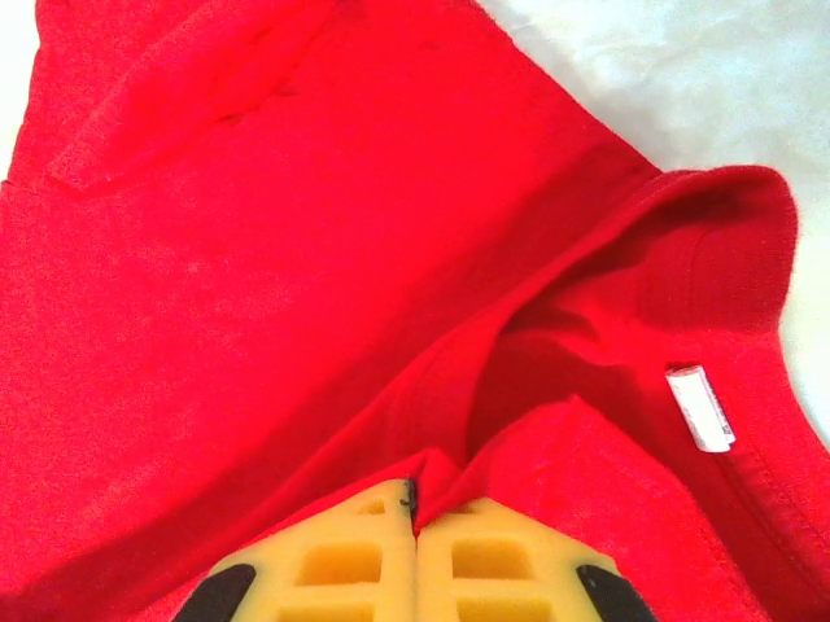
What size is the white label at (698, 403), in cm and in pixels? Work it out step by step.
Physical span ≈ 2.8 cm
Endpoints: (680, 365), (722, 453)
Apparent span = √((722 − 680)² + (453 − 365)²) = 98 px
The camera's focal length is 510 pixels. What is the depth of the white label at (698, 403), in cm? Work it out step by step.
Depth = focal length × physical span ÷ apparent span = 510 × 2.8 ÷ 98 = 14.6 cm
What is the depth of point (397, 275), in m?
0.184
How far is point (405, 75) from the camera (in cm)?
18.2
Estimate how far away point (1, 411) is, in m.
0.247
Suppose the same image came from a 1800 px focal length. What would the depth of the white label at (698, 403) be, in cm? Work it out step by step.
Depth = focal length × physical span ÷ apparent span = 1800 × 2.8 ÷ 98 = 51.4 cm
